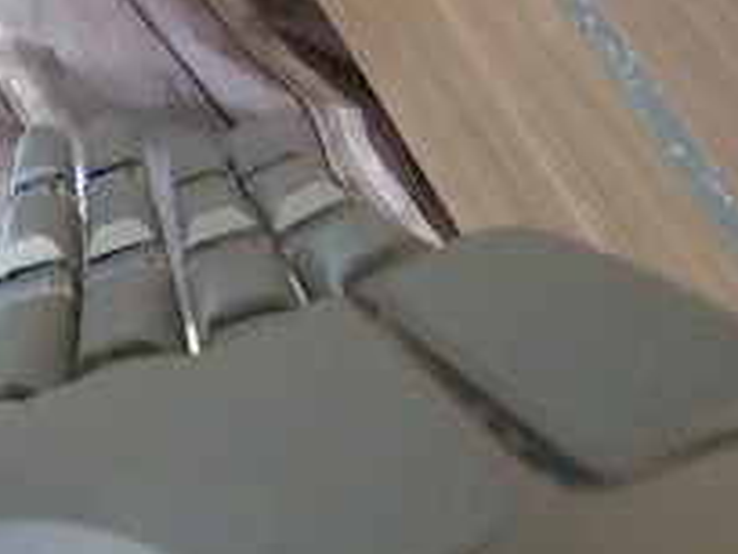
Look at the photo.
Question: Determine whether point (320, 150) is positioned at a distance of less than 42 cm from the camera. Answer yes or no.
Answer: no

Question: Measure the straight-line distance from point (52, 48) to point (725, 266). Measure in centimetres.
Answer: It comes to 41.3 cm.

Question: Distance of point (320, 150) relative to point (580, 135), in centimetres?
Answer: Close to 24.3 cm.

